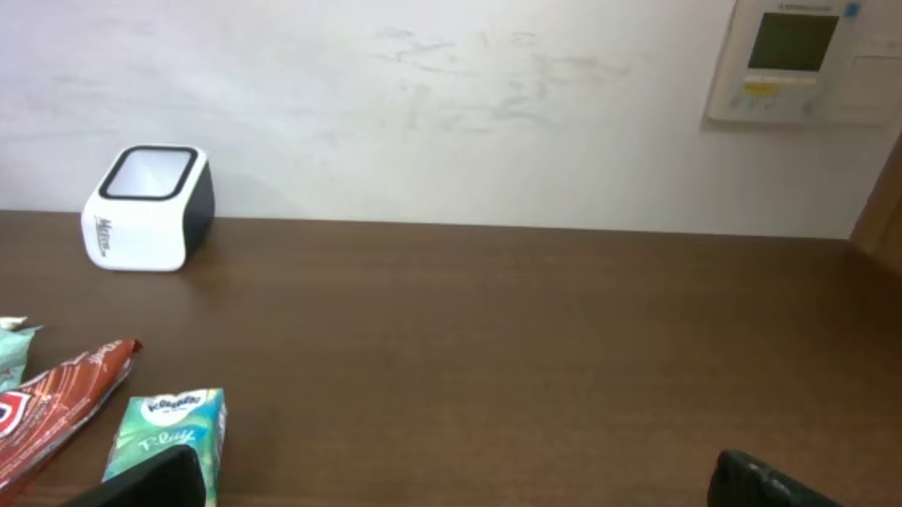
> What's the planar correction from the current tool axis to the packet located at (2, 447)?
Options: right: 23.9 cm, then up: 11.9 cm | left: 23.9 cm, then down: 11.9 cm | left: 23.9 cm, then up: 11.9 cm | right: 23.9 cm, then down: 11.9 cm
left: 23.9 cm, then down: 11.9 cm
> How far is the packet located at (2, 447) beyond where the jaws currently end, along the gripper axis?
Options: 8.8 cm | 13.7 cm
13.7 cm
